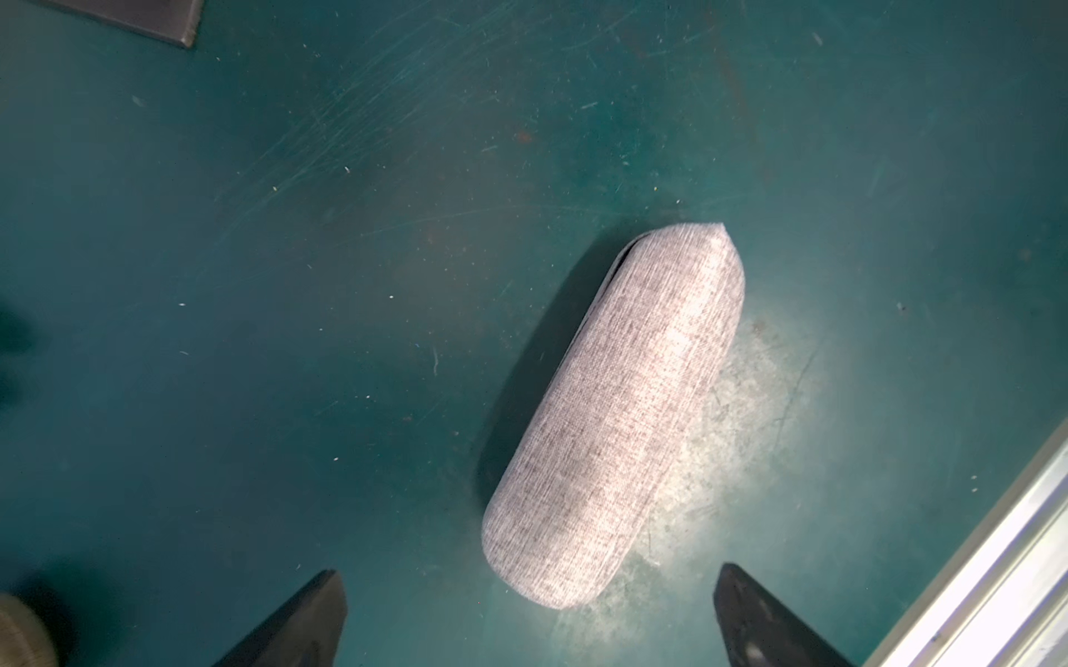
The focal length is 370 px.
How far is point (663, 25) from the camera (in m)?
0.18
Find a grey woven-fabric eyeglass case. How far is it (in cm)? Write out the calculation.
Position in the image: (618, 416)
Edge pixels: (523, 596), (715, 223)
Span in the image = √((715 − 523)² + (596 − 223)²) = 420 px
Actual span ≈ 16.2 cm
Depth = focal length × actual span ÷ span in the image = 370 × 16.2 ÷ 420 = 14.3 cm
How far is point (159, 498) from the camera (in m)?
0.19
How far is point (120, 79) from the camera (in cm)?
18.0
